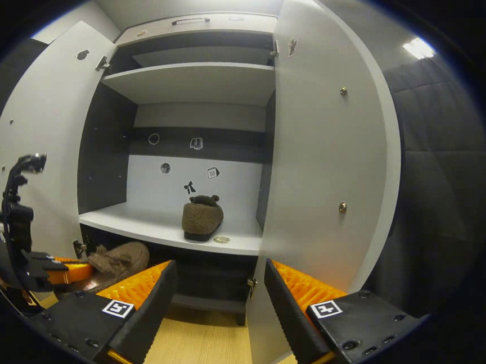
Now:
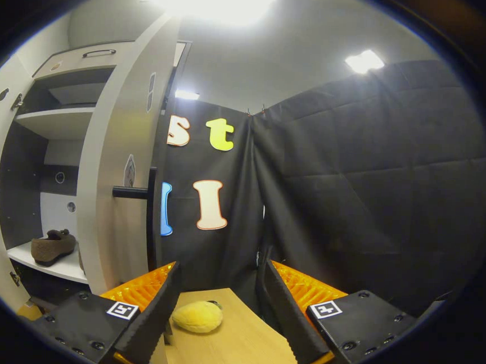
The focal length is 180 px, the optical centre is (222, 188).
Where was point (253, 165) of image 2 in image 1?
hidden
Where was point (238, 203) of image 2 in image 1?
hidden
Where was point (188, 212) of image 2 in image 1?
hidden
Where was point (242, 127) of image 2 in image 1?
hidden
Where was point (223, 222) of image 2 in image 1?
hidden
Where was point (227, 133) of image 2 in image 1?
hidden
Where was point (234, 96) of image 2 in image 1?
hidden
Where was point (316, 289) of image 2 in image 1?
on the gripper
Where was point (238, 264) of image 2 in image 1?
hidden
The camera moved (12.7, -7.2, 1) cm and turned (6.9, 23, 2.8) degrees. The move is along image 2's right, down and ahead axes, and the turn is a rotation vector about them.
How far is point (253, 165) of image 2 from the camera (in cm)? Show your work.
Match in image 1: hidden, so can't triangulate
Estimated depth ~ 115.8 cm
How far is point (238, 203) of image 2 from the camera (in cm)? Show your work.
Match in image 1: hidden, so can't triangulate
Estimated depth ~ 106.5 cm
